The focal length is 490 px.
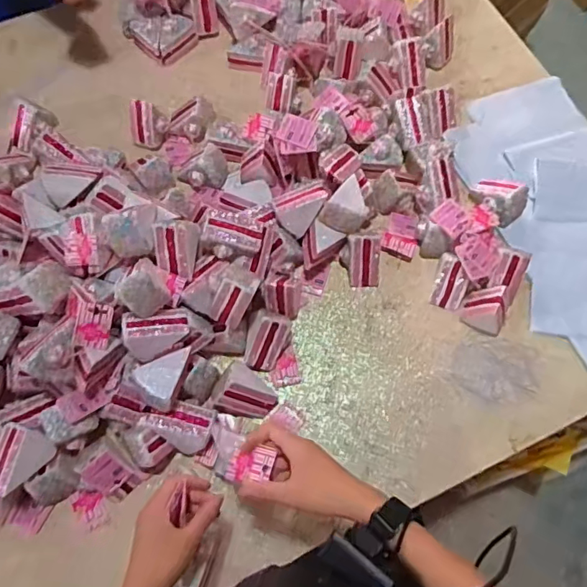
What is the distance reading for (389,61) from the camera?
36.24 inches

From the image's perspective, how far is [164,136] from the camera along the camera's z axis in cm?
90.4

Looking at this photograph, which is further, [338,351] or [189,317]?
[338,351]

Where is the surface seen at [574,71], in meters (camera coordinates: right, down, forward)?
(1.112, -0.881, 1.957)

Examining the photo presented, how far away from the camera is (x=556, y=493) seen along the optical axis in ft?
4.427

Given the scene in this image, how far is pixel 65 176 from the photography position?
2.623ft

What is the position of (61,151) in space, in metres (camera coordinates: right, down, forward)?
(-0.400, -0.245, 0.853)

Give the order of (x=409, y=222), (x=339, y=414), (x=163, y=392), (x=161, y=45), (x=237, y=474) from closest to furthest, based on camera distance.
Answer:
(x=237, y=474)
(x=163, y=392)
(x=339, y=414)
(x=409, y=222)
(x=161, y=45)

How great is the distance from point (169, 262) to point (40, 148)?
372 millimetres

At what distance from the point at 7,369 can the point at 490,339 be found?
2.415ft

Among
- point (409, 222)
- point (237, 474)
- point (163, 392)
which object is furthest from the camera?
point (409, 222)

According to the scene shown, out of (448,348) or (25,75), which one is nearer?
(448,348)

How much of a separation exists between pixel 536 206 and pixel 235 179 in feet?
1.732

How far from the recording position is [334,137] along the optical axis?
81.3 cm

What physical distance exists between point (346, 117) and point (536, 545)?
1.220m

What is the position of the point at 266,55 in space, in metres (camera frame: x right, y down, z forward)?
(-0.049, -0.433, 0.899)

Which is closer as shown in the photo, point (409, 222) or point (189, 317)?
point (189, 317)

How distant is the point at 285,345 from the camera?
30.71 inches

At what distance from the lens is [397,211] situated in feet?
2.773

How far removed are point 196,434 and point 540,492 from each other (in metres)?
1.089

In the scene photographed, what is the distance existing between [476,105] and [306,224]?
43.1cm

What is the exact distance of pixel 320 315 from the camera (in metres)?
0.796

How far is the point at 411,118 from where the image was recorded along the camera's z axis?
2.811 feet
